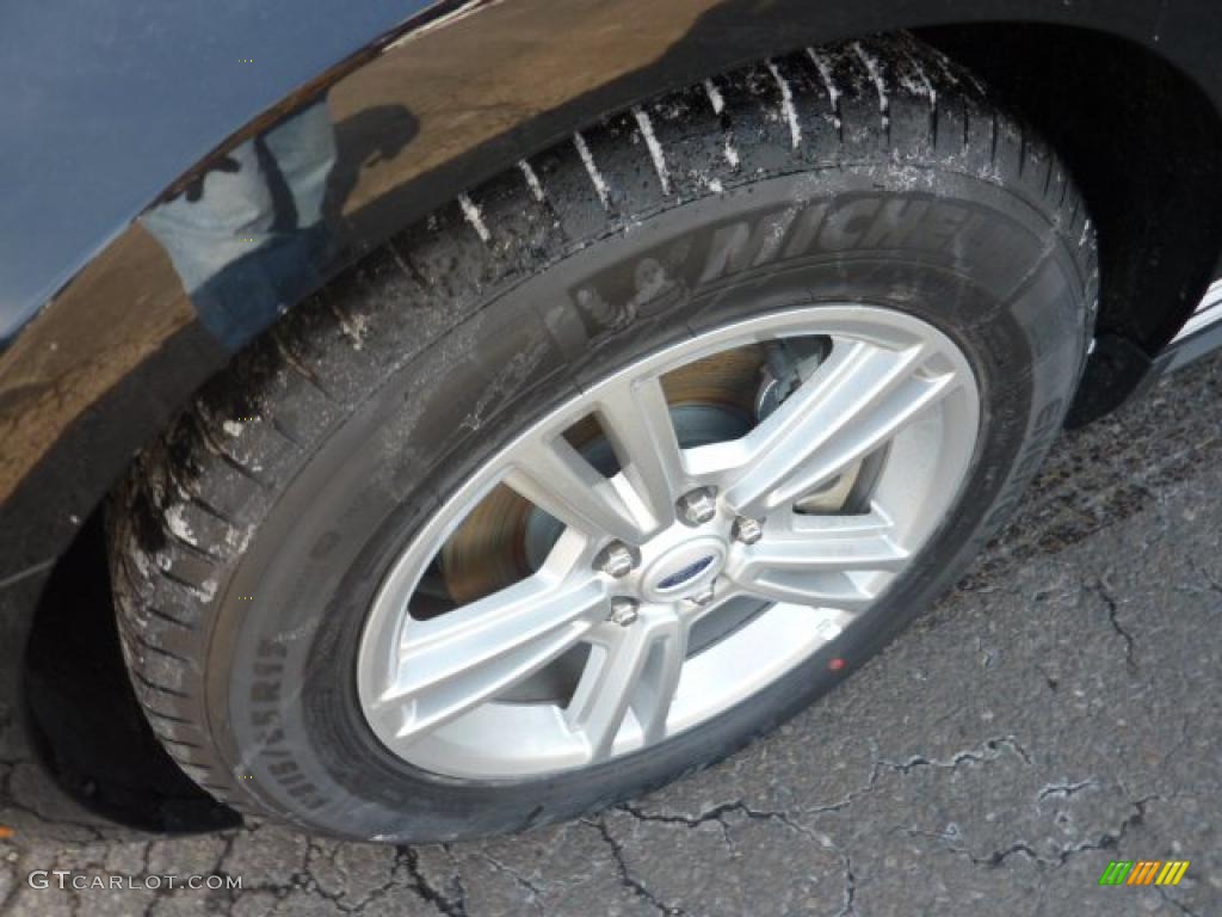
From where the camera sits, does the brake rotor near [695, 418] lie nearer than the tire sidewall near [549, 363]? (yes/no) No.
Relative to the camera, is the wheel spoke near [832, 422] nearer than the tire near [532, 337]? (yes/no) No.
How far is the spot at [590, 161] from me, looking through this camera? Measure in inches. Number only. 49.2
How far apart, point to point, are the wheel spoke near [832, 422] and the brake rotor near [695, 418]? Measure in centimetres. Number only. 13.6
